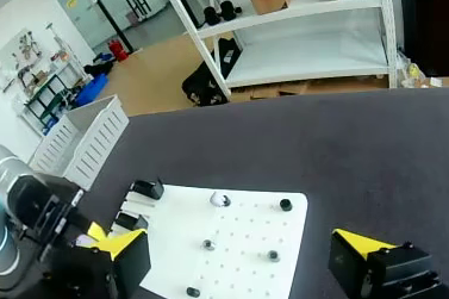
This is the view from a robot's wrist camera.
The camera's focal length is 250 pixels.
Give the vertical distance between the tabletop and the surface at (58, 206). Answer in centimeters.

10.5

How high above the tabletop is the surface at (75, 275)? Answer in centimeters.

21.4

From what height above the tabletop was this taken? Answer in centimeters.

25.8

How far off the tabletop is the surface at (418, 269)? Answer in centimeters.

17.2

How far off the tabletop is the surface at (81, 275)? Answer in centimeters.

21.3

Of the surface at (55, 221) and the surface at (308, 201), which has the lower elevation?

surface at (308, 201)

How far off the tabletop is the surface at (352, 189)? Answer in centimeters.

0.0

